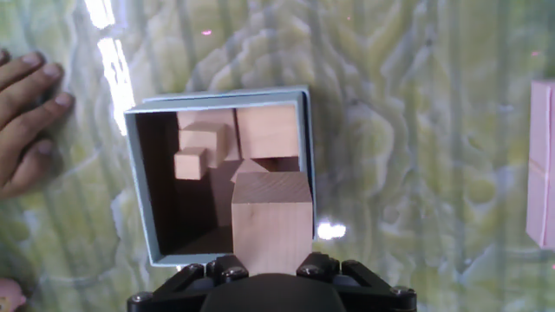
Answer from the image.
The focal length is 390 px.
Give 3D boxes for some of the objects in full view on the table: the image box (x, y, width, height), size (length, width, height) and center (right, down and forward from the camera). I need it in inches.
- light blue box: [125, 86, 192, 180], [6.1, 6.0, 3.0], [-1.7, 0.6, 14.5] in

